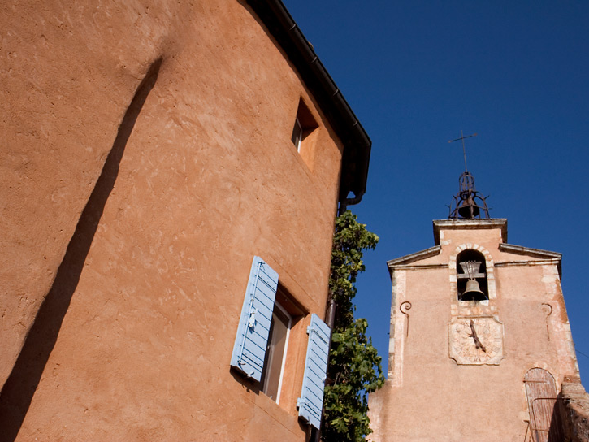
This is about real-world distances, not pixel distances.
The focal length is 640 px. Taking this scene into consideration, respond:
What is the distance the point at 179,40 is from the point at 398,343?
1001cm

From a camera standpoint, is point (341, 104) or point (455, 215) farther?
point (455, 215)

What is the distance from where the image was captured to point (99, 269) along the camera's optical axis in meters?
3.85

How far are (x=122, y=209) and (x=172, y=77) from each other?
125 centimetres

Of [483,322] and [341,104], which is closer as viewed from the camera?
[341,104]

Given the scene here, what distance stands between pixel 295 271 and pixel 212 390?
5.68ft

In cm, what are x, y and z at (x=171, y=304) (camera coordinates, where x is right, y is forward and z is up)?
(-83, 436, -56)

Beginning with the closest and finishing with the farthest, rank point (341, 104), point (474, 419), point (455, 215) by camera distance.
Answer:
point (341, 104)
point (474, 419)
point (455, 215)

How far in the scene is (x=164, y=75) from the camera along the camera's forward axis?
15.6 feet

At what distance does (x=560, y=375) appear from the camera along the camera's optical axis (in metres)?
12.1

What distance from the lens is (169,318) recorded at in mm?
4301

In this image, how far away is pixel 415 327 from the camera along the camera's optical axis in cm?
1370

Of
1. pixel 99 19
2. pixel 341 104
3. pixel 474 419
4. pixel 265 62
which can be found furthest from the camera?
pixel 474 419

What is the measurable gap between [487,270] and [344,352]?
8262 mm

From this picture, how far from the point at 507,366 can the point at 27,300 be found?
1108 centimetres

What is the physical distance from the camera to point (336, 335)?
22.1 ft

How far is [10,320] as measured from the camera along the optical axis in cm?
307

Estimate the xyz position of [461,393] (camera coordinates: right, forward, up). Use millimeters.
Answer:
(3248, 12423, -3351)

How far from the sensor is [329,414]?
6278 mm

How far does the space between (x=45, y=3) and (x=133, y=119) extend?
3.12 ft

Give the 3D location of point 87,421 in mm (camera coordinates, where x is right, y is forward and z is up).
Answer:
(-1128, 3505, -1091)

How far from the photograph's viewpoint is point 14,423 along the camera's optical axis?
316 cm

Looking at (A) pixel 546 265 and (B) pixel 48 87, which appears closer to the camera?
(B) pixel 48 87
